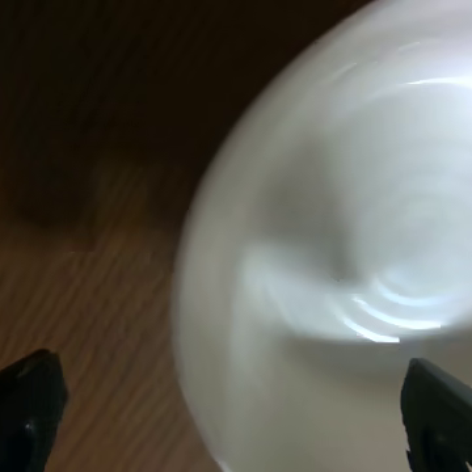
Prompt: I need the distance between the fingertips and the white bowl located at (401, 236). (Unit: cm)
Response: ~5.9 cm

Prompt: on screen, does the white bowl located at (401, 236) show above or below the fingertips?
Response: above

